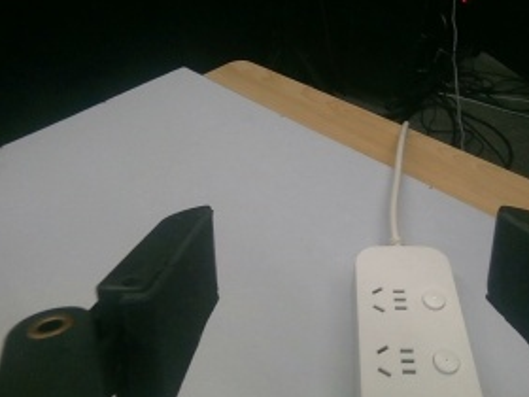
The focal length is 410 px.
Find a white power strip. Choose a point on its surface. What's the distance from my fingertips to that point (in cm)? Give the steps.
Where the fingertips would meet: at (339, 237), depth ≈ 11.2 cm
White power strip: at (420, 386), depth ≈ 22.5 cm
Forward = object depth − fingertip depth = 22.5 − 11.2 = 11.3 cm
Right of the fingertips ≈ 5.4 cm
Down from the fingertips ≈ 9.1 cm
Distance = √(forward² + right² + down²) = √(11.3² + 5.4² + 9.1²) = 15.5 cm
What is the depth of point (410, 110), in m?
1.709
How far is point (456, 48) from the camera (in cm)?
178.7
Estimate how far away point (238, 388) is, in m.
0.258
